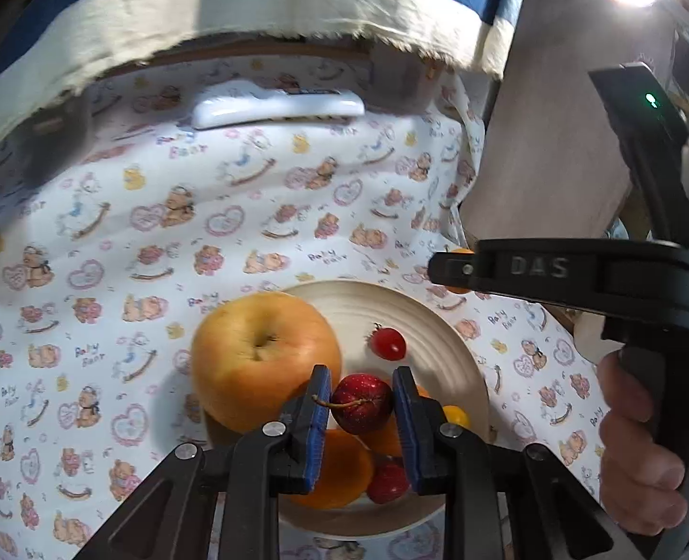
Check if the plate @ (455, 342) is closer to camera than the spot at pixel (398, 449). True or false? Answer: False.
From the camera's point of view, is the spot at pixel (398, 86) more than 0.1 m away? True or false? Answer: True.
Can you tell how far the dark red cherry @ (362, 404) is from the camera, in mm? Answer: Around 110 mm.
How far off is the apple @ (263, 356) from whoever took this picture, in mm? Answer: Around 129 mm.
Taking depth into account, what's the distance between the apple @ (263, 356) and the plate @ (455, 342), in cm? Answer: Around 15.6 cm.
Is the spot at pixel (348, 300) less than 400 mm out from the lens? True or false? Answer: True.
